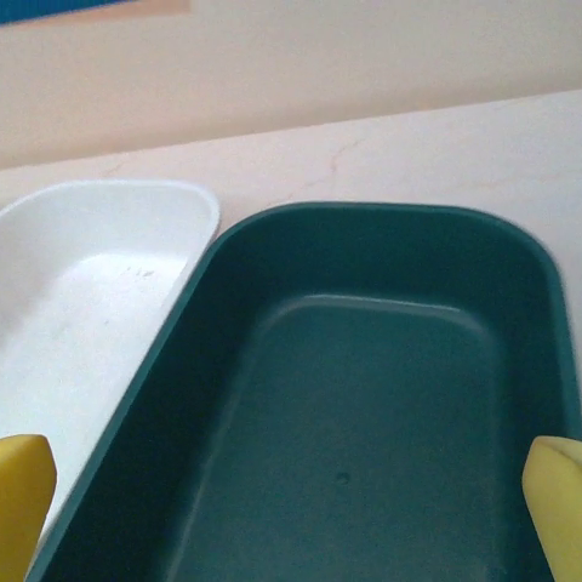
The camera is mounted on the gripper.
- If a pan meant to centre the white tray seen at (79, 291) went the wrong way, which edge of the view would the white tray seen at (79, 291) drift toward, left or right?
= left
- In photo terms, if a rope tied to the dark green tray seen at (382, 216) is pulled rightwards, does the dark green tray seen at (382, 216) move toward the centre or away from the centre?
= away from the centre
